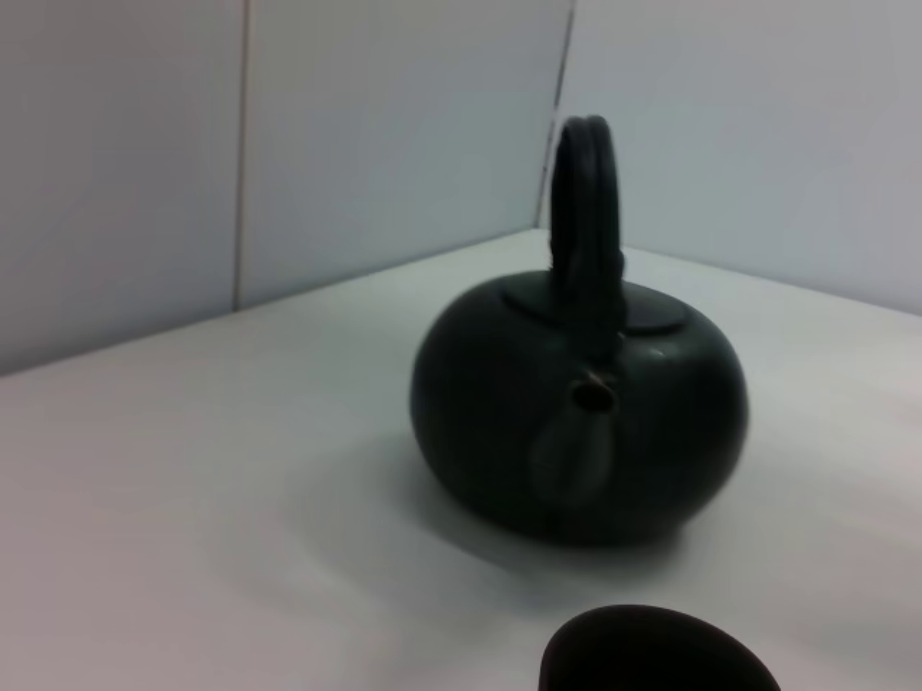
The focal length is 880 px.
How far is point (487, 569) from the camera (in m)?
0.317
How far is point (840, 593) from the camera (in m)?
0.328
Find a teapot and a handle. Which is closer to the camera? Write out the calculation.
Teapot: pixel (581, 411), depth ≈ 24.4 cm
Handle: pixel (587, 272), depth ≈ 29.9 cm
Depths: 24.4 < 29.9
Closer to the camera: teapot
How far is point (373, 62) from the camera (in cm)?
58.9
